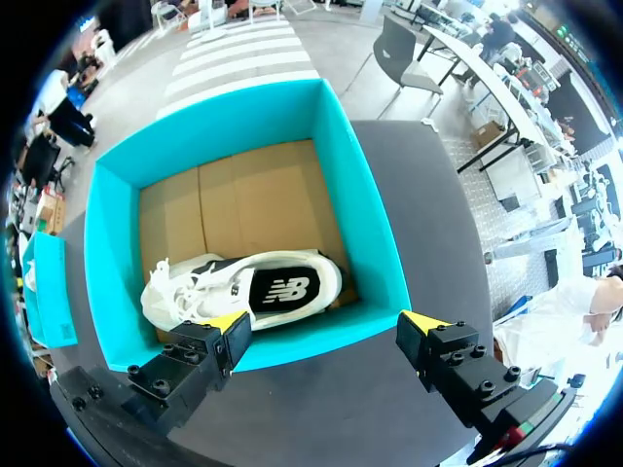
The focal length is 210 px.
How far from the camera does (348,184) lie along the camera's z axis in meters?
0.236

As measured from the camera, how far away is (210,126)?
0.223 m

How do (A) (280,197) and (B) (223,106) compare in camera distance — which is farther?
(A) (280,197)

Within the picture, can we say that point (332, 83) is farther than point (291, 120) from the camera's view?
Yes

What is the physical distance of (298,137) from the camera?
0.323m

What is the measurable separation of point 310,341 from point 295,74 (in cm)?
192.9

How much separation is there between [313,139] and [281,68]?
1.732m

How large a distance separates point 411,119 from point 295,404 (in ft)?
6.213

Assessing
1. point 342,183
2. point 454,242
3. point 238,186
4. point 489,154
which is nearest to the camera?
point 342,183

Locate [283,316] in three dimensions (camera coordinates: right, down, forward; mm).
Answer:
(-43, 80, 198)

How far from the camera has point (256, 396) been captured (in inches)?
9.82

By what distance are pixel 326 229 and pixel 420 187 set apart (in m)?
0.209

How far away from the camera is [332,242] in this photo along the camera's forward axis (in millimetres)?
312

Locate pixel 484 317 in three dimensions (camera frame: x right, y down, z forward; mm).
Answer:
(365, 180, 340)

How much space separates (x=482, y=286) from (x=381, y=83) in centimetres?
193.6

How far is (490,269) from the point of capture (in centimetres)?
126.3

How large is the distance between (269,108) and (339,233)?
0.214 m

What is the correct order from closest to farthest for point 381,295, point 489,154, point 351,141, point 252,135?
point 351,141
point 381,295
point 252,135
point 489,154

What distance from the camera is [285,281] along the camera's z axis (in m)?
0.252

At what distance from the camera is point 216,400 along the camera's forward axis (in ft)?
0.768

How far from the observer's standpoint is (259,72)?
1.295 metres

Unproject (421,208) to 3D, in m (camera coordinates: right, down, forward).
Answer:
(0.181, -0.058, 0.355)

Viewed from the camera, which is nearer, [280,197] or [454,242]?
[280,197]
